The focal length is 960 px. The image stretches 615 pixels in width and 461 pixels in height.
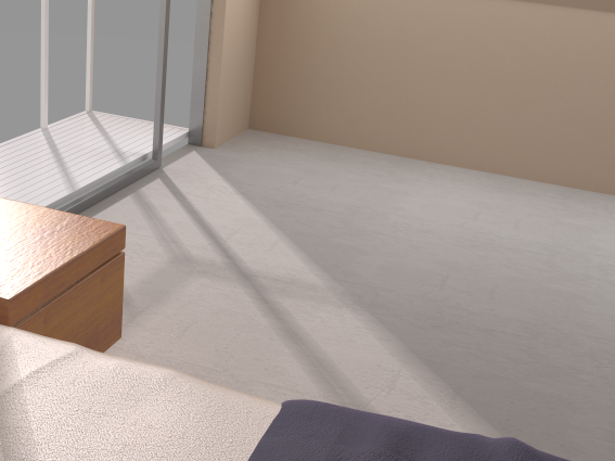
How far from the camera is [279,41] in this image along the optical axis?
611cm

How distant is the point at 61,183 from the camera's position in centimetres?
468

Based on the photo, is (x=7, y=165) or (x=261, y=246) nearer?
(x=261, y=246)

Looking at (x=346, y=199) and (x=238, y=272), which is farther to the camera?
(x=346, y=199)

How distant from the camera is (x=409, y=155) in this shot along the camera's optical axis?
6078 millimetres

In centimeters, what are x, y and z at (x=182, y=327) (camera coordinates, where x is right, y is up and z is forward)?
(-46, -36, 355)

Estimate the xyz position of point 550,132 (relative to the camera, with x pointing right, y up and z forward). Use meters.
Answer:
(1.43, 0.57, 5.78)

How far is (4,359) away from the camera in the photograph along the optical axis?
2.05m

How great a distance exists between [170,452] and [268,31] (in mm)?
4622

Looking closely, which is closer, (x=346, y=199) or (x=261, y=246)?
(x=261, y=246)

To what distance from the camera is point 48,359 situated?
81.6 inches

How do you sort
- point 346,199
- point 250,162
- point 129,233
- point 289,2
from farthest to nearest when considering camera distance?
point 289,2 > point 250,162 > point 346,199 > point 129,233

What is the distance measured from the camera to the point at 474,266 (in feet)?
14.6

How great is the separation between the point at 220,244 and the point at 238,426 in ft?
8.16

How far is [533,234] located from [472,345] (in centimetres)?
144

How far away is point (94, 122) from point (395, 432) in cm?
432

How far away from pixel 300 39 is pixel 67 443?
4.58m

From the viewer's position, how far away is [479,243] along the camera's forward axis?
476cm

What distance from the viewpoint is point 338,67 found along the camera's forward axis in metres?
6.04

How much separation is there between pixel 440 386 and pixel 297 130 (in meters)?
3.17

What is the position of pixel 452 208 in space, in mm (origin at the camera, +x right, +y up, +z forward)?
(777, 115, 5222)

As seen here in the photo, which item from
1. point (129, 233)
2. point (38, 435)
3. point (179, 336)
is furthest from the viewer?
point (129, 233)

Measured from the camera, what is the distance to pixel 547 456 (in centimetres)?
190
